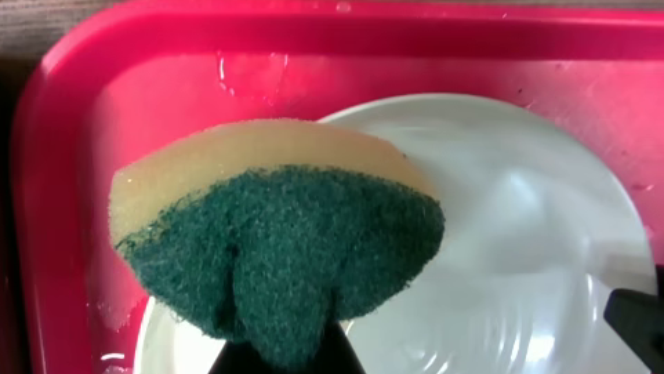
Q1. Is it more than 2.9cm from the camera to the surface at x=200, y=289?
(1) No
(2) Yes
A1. (2)

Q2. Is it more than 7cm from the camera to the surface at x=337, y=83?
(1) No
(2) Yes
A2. (2)

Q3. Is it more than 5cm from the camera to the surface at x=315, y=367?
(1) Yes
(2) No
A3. (1)

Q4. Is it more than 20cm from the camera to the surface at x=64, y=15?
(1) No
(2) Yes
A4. (1)

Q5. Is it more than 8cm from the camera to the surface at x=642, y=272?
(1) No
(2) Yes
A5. (2)

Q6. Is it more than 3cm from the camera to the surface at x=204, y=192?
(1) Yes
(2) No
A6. (1)

